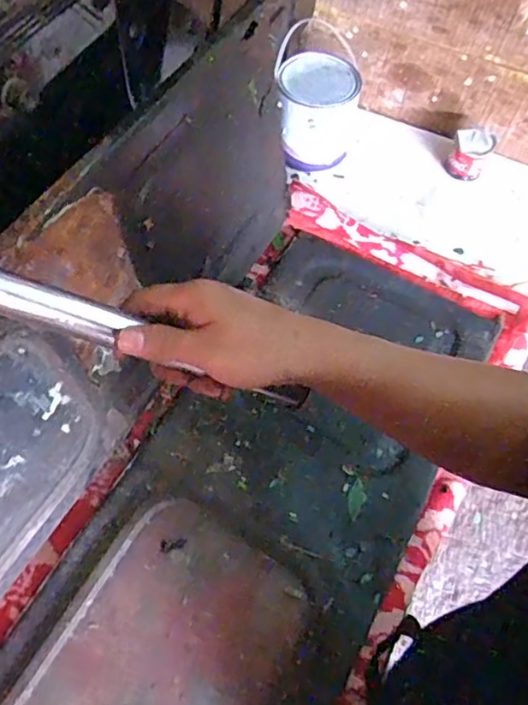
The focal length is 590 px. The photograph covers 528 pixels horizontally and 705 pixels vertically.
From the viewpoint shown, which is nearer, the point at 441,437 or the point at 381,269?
the point at 441,437

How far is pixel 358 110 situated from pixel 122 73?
68.0cm

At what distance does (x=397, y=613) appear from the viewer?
0.735 meters

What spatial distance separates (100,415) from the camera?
70.8cm

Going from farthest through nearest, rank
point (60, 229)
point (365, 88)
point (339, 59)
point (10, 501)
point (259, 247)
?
point (365, 88), point (339, 59), point (259, 247), point (10, 501), point (60, 229)

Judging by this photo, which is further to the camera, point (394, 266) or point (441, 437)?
point (394, 266)

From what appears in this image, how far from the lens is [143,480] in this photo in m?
0.775

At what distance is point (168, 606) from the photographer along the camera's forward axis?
2.317ft

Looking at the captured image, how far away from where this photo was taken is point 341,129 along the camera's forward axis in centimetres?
112.1

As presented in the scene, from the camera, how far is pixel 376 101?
1.145 meters

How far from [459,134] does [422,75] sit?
132mm

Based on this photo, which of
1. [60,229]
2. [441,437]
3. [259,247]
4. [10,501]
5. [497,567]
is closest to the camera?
[441,437]

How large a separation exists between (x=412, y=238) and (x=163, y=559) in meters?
0.662

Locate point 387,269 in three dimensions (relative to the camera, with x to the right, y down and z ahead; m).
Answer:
(0.199, -0.135, 0.965)

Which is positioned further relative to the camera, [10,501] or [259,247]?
[259,247]

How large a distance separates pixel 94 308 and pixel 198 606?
1.563ft

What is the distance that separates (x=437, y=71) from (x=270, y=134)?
40.7 cm

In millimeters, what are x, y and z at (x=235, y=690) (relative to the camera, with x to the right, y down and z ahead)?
(-32, 368, 668)

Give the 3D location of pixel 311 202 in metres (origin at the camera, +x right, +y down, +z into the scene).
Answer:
(0.078, -0.250, 0.983)

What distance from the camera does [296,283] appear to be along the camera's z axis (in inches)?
36.52

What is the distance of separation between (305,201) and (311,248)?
88mm

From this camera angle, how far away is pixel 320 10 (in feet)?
3.438

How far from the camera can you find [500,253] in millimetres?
1027
